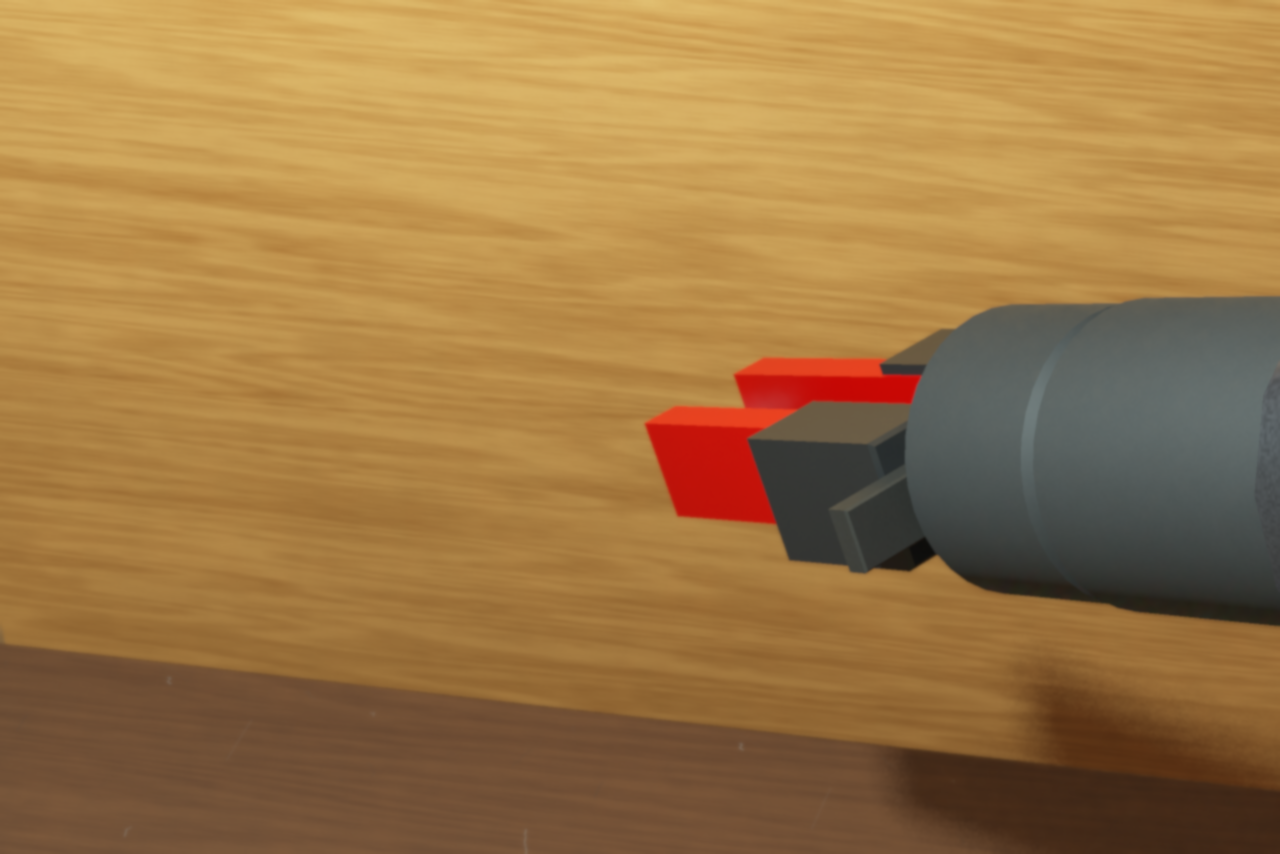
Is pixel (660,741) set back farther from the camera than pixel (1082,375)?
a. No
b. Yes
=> b.
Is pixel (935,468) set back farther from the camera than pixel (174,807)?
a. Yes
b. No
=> b.
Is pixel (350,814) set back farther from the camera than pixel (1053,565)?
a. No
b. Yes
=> b.
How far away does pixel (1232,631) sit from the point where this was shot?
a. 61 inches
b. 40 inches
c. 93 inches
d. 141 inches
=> b.
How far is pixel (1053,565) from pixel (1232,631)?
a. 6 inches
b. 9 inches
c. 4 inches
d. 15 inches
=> d.
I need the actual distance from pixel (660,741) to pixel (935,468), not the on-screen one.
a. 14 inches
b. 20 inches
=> a.
